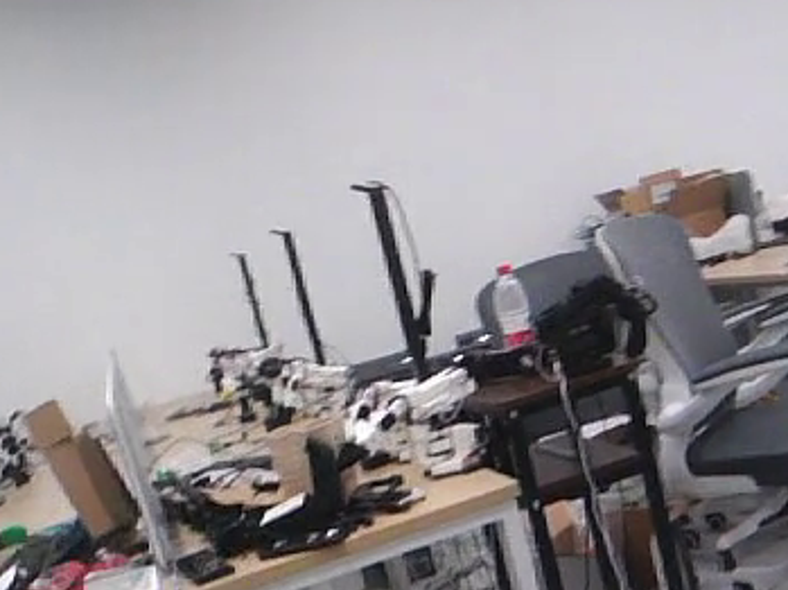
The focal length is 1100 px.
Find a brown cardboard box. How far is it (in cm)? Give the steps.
Location: (82, 464)
Opposite edges: (67, 439), (117, 530)
Size in pixels = √((117 − 67)² + (530 − 439)²) = 104 px
True size ≈ 20.3 cm
Depth = focal length × true size / size in pixels = 1100 × 20.3 / 104 = 214.7 cm
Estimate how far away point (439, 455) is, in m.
2.090
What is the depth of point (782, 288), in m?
3.487
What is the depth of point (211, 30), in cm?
443.2
